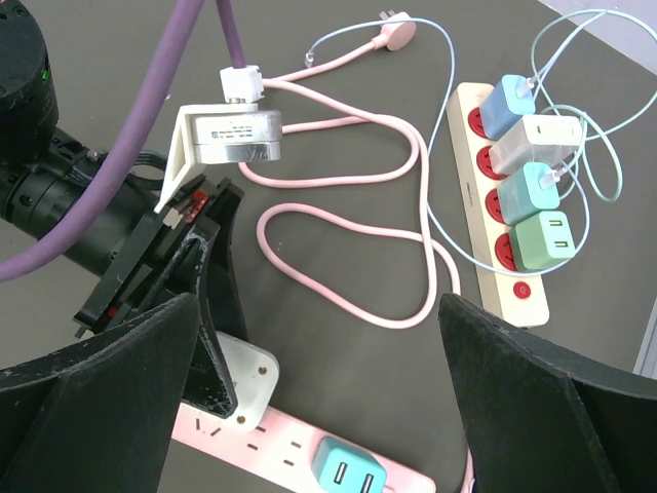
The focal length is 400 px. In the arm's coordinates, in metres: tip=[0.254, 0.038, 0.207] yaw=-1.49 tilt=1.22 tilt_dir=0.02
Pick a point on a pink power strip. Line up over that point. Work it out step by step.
Pink power strip: pixel (277, 452)
Going straight down, the gripper lands at: (279, 352)
Error right in the picture ~ -0.001 m
Error up in the picture ~ -0.071 m
Picture right, in the arm's axes = (cos(yaw), sin(yaw)) = (cos(-1.49), sin(-1.49)) = (0.081, -0.997)
Picture up, in the arm's axes = (-sin(yaw), cos(yaw)) = (0.997, 0.081)
Move = error right * picture right + error up * picture up = -0.001 * (0.081, -0.997) + (-0.071) * (0.997, 0.081) = (-0.071, -0.005) m
New position = tip + move = (0.254, 0.038) + (-0.071, -0.005) = (0.183, 0.033) m
Length of the move = sqrt((-0.071)**2 + (-0.005)**2) = 0.071 m
Lined up before moving (within 0.02 m)? 0.071 >= 0.02, so no
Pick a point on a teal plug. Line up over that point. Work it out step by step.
Teal plug: pixel (520, 194)
Going straight down, the gripper lands at: (279, 352)
Error right in the picture ~ 0.192 m
Error up in the picture ~ 0.129 m
Picture right, in the arm's axes = (cos(yaw), sin(yaw)) = (cos(-1.49), sin(-1.49)) = (0.081, -0.997)
Picture up, in the arm's axes = (-sin(yaw), cos(yaw)) = (0.997, 0.081)
Move = error right * picture right + error up * picture up = 0.192 * (0.081, -0.997) + 0.129 * (0.997, 0.081) = (0.144, -0.181) m
New position = tip + move = (0.254, 0.038) + (0.144, -0.181) = (0.398, -0.143) m
Length of the move = sqrt(0.144**2 + (-0.181)**2) = 0.231 m
Lined up before moving (within 0.02 m)? 0.231 >= 0.02, so no
